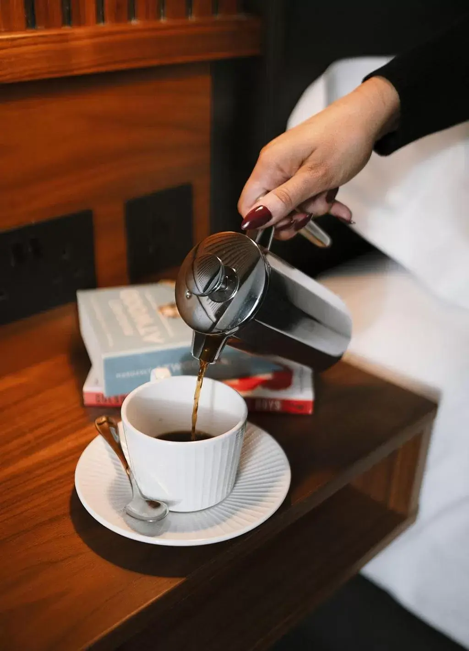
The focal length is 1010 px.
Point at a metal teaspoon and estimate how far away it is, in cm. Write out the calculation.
Location: (137, 499)
Endpoints: (100, 416), (153, 521)
Apparent size = sqrt((153 - 100)^2 + (521 - 416)^2) = 118 px
Actual size ≈ 8.1 cm
Depth = focal length * actual size / apparent size = 1010 * 8.1 / 118 = 69.3 cm
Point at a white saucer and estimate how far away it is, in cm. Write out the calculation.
Location: (198, 524)
Endpoints: (81, 499), (286, 491)
Apparent size = sqrt((286 - 81)^2 + (499 - 491)^2) = 205 px
Actual size ≈ 14.4 cm
Depth = focal length * actual size / apparent size = 1010 * 14.4 / 205 = 70.9 cm
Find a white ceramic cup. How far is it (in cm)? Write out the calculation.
Location: (188, 459)
Endpoints: (172, 377), (196, 510)
Apparent size = sqrt((196 - 172)^2 + (510 - 377)^2) = 135 px
Actual size ≈ 9.3 cm
Depth = focal length * actual size / apparent size = 1010 * 9.3 / 135 = 69.6 cm
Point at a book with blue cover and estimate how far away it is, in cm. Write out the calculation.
Location: (147, 338)
Endpoints: (79, 318), (276, 369)
Apparent size = sqrt((276 - 79)^2 + (369 - 318)^2) = 203 px
Actual size ≈ 17.0 cm
Depth = focal length * actual size / apparent size = 1010 * 17.0 / 203 = 84.6 cm
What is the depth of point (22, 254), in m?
0.881
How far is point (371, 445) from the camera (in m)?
0.799
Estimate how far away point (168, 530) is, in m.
0.682
